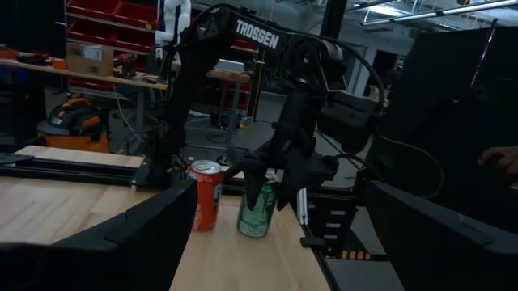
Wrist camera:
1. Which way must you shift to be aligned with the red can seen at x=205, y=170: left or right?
Left
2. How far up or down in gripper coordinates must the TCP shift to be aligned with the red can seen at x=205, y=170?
Down 5.6 inches
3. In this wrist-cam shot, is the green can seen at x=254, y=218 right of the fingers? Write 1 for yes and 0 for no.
0
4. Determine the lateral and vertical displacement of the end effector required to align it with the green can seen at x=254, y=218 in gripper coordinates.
Left 0.9 inches and down 9.2 inches
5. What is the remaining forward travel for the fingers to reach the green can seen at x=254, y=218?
12.4 inches
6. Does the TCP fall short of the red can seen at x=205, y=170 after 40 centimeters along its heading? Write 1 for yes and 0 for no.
0
